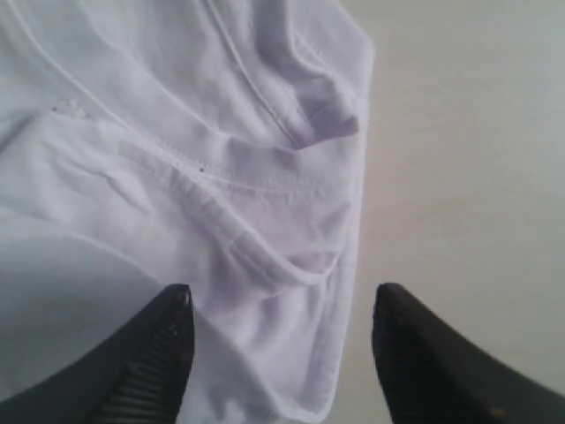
Which is closest to the camera between the point at (48, 22) and the point at (537, 250)?
1) the point at (48, 22)
2) the point at (537, 250)
=> 1) the point at (48, 22)
Is it the case that the point at (380, 19) lies farther from the camera than the point at (290, 393)?
1) Yes
2) No
=> 2) No
So is the point at (445, 153) further from the camera than 300 millimetres, would you say?
1) No
2) Yes
=> 1) No
Taking 200 millimetres as the threshold, is the T-shirt located at (220, 193) beyond it from the camera?
1) No
2) Yes
=> 1) No
depth from camera for the point at (430, 376)
1) 82 millimetres
2) 18 millimetres
3) 176 millimetres
4) 38 millimetres
=> 1) 82 millimetres
The point at (341, 57) — depth?
1) 157 millimetres
2) 89 millimetres
=> 1) 157 millimetres
